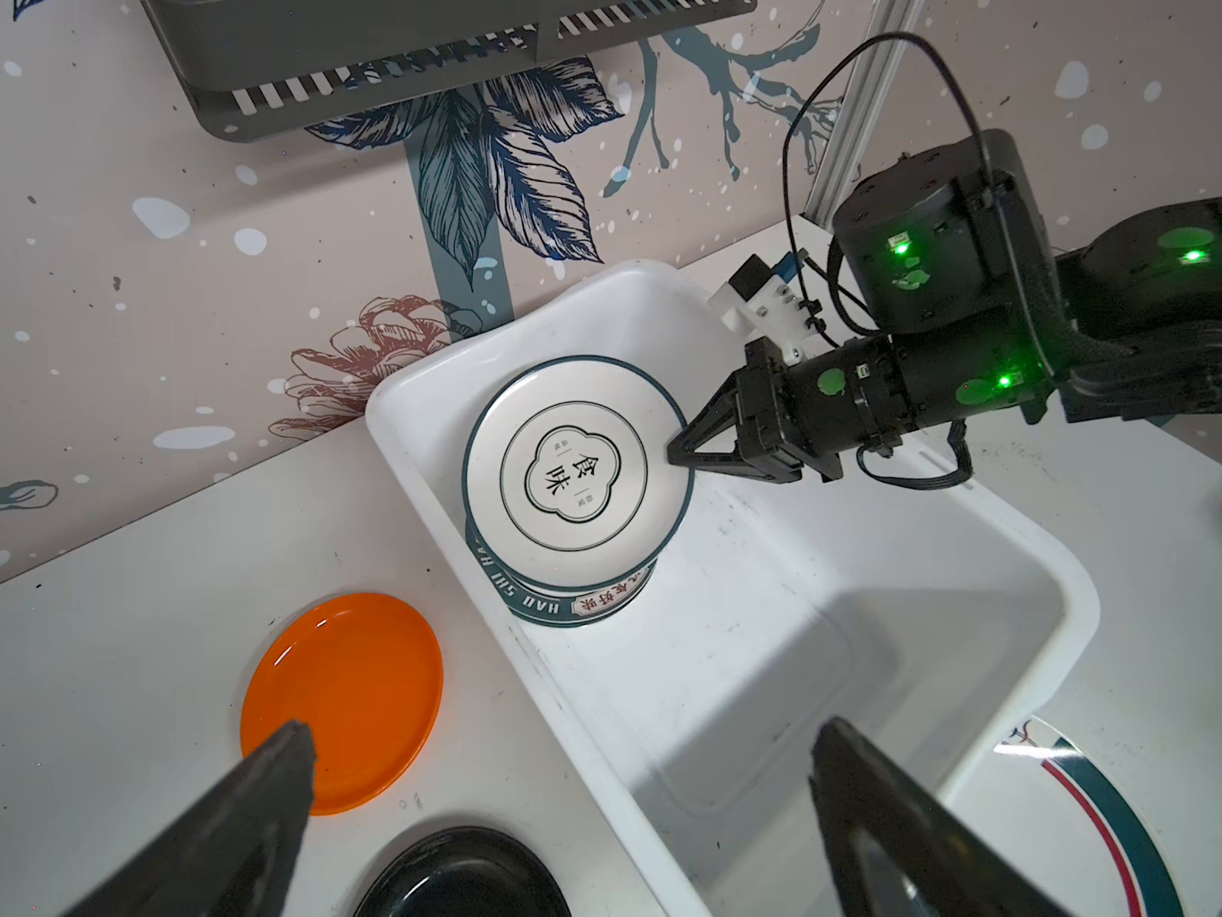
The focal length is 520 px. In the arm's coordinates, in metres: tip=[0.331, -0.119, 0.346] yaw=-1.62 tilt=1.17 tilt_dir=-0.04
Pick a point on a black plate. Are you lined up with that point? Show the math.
Black plate: at (465, 873)
Where the gripper would land, going straight down: (570, 872)
Error right in the picture ≈ -0.069 m
Error up in the picture ≈ 0.000 m
Picture right, in the arm's axes = (cos(yaw), sin(yaw)) = (cos(-1.62), sin(-1.62)) = (-0.049, -0.999)
Picture up, in the arm's axes = (-sin(yaw), cos(yaw)) = (0.999, -0.049)
Move = error right × picture right + error up × picture up = -0.069 × (-0.049, -0.999) + 0.000 × (0.999, -0.049) = (0.003, 0.069) m
Target = tip + move = (0.331, -0.119) + (0.003, 0.069) = (0.334, -0.050) m
Distance to move = √(0.003² + 0.069²) = 0.069 m
Lined up (within 0.02 m)? 0.069 ≥ 0.02, so no
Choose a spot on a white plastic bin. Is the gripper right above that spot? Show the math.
White plastic bin: at (897, 609)
Where the gripper would land, going straight down: (570, 872)
Error right in the picture ≈ 0.272 m
Error up in the picture ≈ 0.155 m
Picture right, in the arm's axes = (cos(yaw), sin(yaw)) = (cos(-1.62), sin(-1.62)) = (-0.049, -0.999)
Picture up, in the arm's axes = (-sin(yaw), cos(yaw)) = (0.999, -0.049)
Move = error right × picture right + error up × picture up = 0.272 × (-0.049, -0.999) + 0.155 × (0.999, -0.049) = (0.142, -0.279) m
Target = tip + move = (0.331, -0.119) + (0.142, -0.279) = (0.473, -0.398) m
Distance to move = √(0.142² + (-0.279)²) = 0.313 m
Lined up (within 0.02 m)? 0.313 ≥ 0.02, so no
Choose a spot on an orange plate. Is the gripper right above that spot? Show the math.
Orange plate: at (347, 673)
Where the gripper would land, going straight down: (570, 872)
Error right in the picture ≈ -0.176 m
Error up in the picture ≈ 0.120 m
Picture right, in the arm's axes = (cos(yaw), sin(yaw)) = (cos(-1.62), sin(-1.62)) = (-0.049, -0.999)
Picture up, in the arm's axes = (-sin(yaw), cos(yaw)) = (0.999, -0.049)
Move = error right × picture right + error up × picture up = -0.176 × (-0.049, -0.999) + 0.120 × (0.999, -0.049) = (0.129, 0.170) m
Target = tip + move = (0.331, -0.119) + (0.129, 0.170) = (0.460, 0.051) m
Distance to move = √(0.129² + 0.170²) = 0.213 m
Lined up (within 0.02 m)? 0.213 ≥ 0.02, so no
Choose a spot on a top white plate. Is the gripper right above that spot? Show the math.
Top white plate: at (577, 494)
Where the gripper would land, going straight down: (570, 872)
Error right in the picture ≈ 0.012 m
Error up in the picture ≈ 0.227 m
Picture right, in the arm's axes = (cos(yaw), sin(yaw)) = (cos(-1.62), sin(-1.62)) = (-0.049, -0.999)
Picture up, in the arm's axes = (-sin(yaw), cos(yaw)) = (0.999, -0.049)
Move = error right × picture right + error up × picture up = 0.012 × (-0.049, -0.999) + 0.227 × (0.999, -0.049) = (0.226, -0.023) m
Target = tip + move = (0.331, -0.119) + (0.226, -0.023) = (0.557, -0.142) m
Distance to move = √(0.226² + (-0.023)²) = 0.227 m
Lined up (within 0.02 m)? 0.227 ≥ 0.02, so no
